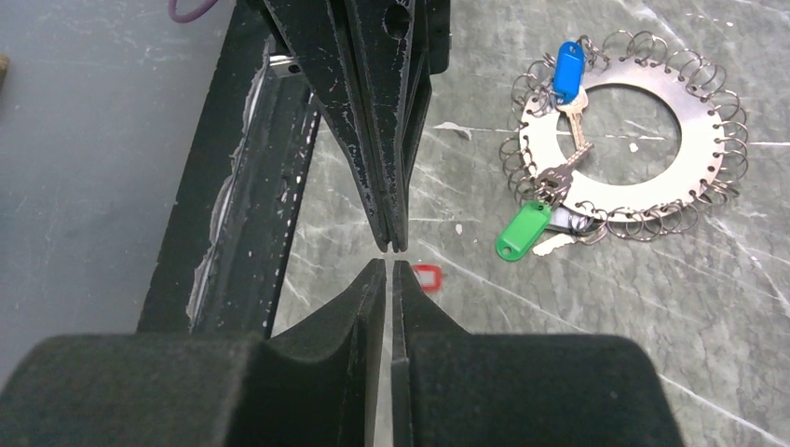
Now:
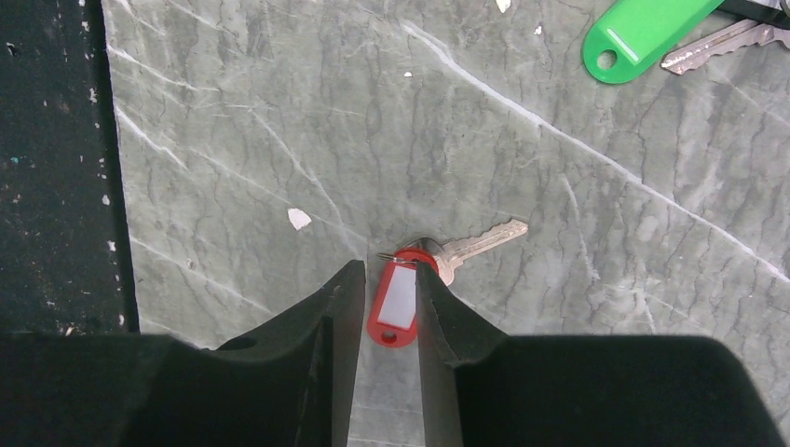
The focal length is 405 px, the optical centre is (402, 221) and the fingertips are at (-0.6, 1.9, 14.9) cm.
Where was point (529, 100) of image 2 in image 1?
[476, 269]
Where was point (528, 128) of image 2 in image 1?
[477, 282]
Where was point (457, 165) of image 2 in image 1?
[444, 302]
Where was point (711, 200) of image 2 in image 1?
[580, 317]
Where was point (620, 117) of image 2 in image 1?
[521, 276]
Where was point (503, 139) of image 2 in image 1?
[466, 288]
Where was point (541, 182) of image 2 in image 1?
[488, 309]
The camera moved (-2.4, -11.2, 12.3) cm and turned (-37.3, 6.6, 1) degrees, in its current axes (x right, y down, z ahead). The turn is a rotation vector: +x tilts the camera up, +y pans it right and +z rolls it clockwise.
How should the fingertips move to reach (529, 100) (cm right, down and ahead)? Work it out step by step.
Match in image 1: (476, 269)
Lens distortion: small
With the camera's turn undone = (476, 269) rotated by (37.3, -6.6, -1) degrees = (433, -18)
Shift in y = -18 − 100 = -118 px
Pixels from centre = -18 − 221 = -239 px
Depth = (focal length × move down − pixels from centre × move ahead) / shift = (405 × (-11.2) − (-239) × 12.3) / (-118) = (-4536 − (-2939.7)) / (-118) = -1596.3 / (-118) = 13.5 cm
Right of the camera = (x − centre x) × depth / focal length = (529 − 402) × 13.5 / 405 = 4.2 cm
Down from the camera = (y − centre y) × depth / focal length = (100 − 221) × 13.5 / 405 = -4.0 cm
Offset = (right, down, depth) − fingertips = (4.2, -4.0, 13.5) − (-0.6, 1.9, 14.9) = (4.8, -5.9, -1.4) cm
Between the fingers? no
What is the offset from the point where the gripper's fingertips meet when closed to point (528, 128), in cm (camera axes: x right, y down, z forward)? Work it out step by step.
Match in image 1: (477, 282)
Lens distortion: small
With the camera's turn undone = (477, 282) rotated by (37.3, -6.6, -1) degrees = (433, -1)
Shift in y = -1 − 128 = -129 px
Pixels from centre = -1 − 221 = -222 px
Depth = (focal length × move down − pixels from centre × move ahead) / shift = (405 × (-11.2) − (-222) × 12.3) / (-129) = (-4536 − (-2730.6)) / (-129) = -1805.4 / (-129) = 14.0 cm
Right of the camera = (x − centre x) × depth / focal length = (528 − 402) × 14.0 / 405 = 4.4 cm
Down from the camera = (y − centre y) × depth / focal length = (128 − 221) × 14.0 / 405 = -3.2 cm
Offset = (right, down, depth) − fingertips = (4.4, -3.2, 14.0) − (-0.6, 1.9, 14.9) = (5.0, -5.1, -0.9) cm
Between the fingers? no
